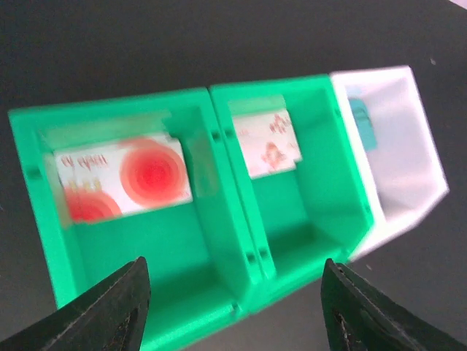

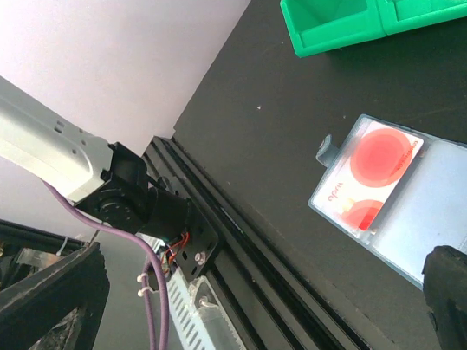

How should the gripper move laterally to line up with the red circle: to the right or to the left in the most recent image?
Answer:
right
